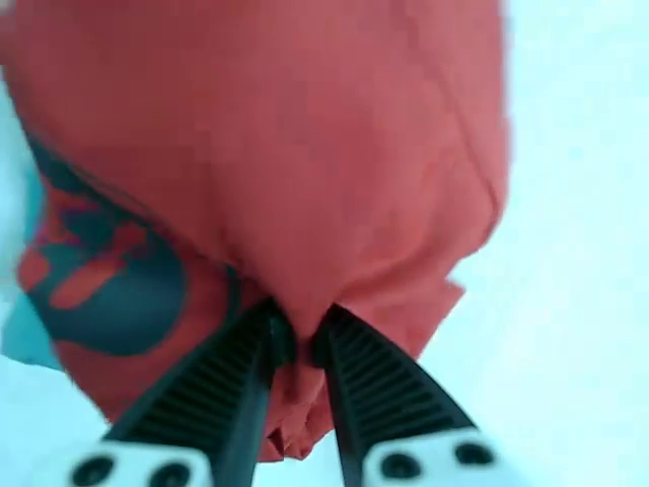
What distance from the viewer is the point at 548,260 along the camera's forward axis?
20.3 centimetres

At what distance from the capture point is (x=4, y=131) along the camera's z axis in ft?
0.583

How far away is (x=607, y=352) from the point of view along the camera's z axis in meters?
0.220

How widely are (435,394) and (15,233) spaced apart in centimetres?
19.0

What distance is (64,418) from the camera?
0.243 meters

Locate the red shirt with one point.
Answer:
(285, 152)

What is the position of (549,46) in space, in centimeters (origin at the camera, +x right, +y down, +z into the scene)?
(8.4, -7.3, 17.1)

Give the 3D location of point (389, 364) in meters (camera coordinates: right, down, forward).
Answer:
(0.015, 0.027, 0.101)

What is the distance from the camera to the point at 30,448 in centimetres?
25.1

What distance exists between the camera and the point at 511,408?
234 millimetres

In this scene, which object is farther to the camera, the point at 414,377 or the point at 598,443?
the point at 598,443

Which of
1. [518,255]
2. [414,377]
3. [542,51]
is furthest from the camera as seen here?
[518,255]

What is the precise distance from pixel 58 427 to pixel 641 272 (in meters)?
0.299

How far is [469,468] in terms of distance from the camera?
0.239ft

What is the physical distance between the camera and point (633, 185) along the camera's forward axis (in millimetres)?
191

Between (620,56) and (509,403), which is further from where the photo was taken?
(509,403)

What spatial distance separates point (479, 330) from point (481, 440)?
149 millimetres

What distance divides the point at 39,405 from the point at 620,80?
30.7 cm
